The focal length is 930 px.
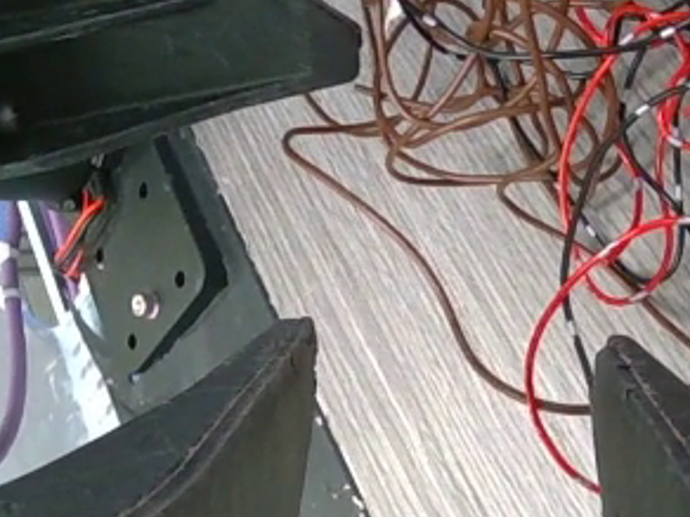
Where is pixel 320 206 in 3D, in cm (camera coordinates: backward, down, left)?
(-29.2, -1.6, 0.7)

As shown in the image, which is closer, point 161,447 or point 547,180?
point 161,447

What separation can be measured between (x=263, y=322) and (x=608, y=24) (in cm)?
16.5

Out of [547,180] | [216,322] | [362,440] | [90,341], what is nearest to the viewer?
[547,180]

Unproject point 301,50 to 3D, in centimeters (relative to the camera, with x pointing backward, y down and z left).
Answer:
(-19.1, -4.2, 0.9)

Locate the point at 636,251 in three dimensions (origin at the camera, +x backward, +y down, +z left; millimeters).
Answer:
(-209, -2, -68)

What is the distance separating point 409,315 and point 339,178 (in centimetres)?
5.0

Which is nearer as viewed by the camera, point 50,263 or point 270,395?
point 270,395

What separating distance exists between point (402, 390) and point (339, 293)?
0.038 m

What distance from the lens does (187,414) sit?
0.107m

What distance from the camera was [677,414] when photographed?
0.101 meters

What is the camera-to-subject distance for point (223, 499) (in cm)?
9.6

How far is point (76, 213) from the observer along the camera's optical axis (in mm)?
382

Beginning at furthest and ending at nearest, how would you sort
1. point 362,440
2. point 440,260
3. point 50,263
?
point 50,263 → point 362,440 → point 440,260

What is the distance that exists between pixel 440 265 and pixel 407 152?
1.30 inches

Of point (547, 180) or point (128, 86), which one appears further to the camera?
point (547, 180)

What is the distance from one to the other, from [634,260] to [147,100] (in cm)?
11.2

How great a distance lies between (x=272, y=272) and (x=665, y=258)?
5.69 inches

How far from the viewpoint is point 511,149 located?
23.5 centimetres

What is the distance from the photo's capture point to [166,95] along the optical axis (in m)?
0.189

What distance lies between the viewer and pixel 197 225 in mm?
334

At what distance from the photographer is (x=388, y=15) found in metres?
0.261

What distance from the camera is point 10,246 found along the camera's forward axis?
1.437ft
